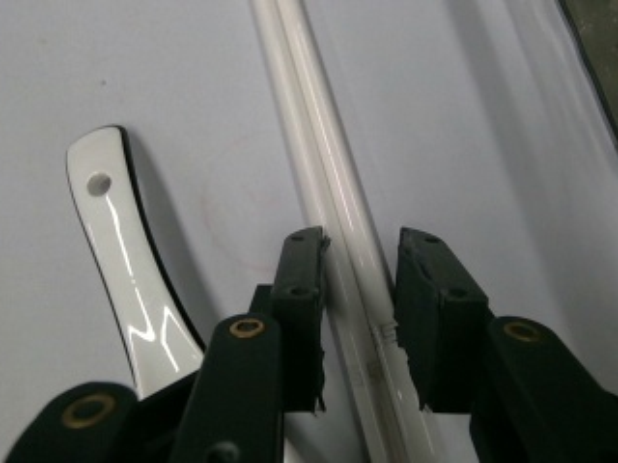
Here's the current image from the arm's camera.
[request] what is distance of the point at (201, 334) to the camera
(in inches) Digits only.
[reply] 4.2
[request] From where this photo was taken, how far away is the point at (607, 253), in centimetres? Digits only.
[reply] 10.9
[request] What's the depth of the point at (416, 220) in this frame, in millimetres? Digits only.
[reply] 111
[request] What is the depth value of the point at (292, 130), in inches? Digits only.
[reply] 4.5
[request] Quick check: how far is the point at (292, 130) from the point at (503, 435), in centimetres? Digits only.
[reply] 8.6
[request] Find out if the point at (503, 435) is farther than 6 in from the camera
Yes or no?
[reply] No.
